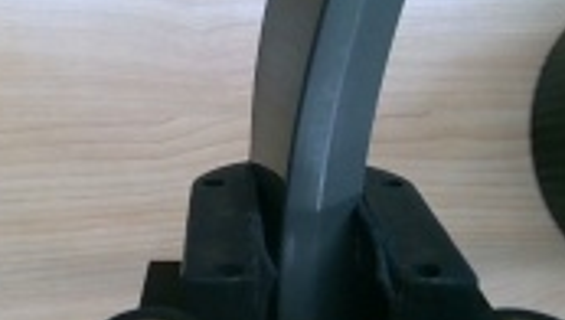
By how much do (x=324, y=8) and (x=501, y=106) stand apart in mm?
395

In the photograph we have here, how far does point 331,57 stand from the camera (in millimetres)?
86

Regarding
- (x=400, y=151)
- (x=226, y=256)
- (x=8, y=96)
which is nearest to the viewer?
(x=226, y=256)

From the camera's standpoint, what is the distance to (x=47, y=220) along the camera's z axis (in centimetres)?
36.5

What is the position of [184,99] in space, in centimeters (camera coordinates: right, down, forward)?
(-5.5, -3.3, 39.3)

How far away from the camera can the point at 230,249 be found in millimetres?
83

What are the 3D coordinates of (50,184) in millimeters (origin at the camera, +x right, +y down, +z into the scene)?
(-123, 13, 367)

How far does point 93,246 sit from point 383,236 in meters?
0.310

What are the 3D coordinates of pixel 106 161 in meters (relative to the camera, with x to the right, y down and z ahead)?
(-0.096, 0.001, 0.377)

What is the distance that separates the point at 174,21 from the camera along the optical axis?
39.4 centimetres

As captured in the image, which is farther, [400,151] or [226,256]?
[400,151]

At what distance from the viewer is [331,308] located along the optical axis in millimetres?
92

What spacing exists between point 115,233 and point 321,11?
31.2 cm

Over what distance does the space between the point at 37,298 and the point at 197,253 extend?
1.012 ft

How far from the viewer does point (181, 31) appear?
0.395 m

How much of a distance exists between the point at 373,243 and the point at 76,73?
31.9 centimetres

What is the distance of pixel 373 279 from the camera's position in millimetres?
84

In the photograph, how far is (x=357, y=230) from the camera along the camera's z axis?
92 mm

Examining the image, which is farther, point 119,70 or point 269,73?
point 119,70

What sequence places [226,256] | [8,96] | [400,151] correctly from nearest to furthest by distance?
[226,256] < [8,96] < [400,151]

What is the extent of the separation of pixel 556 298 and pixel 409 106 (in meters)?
0.157

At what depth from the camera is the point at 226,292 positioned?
0.077 meters
